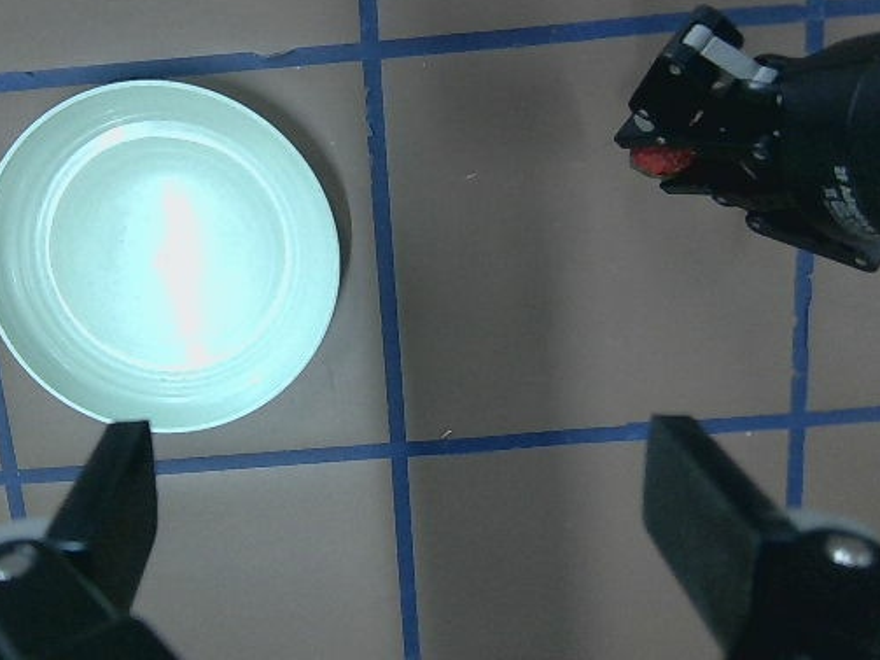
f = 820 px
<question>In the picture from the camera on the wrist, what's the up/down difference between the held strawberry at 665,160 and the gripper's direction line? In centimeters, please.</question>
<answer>up: 3.0 centimetres</answer>
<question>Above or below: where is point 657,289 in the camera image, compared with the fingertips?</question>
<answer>above</answer>
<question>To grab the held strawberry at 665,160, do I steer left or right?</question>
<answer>right</answer>
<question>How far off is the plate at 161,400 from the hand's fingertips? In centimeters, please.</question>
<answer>34.1 centimetres</answer>
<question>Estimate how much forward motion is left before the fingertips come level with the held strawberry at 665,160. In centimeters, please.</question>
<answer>21.6 centimetres</answer>
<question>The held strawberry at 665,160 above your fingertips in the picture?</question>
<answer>yes</answer>
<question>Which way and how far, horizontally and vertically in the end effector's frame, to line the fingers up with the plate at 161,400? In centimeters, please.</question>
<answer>left: 12.2 centimetres / down: 12.0 centimetres</answer>
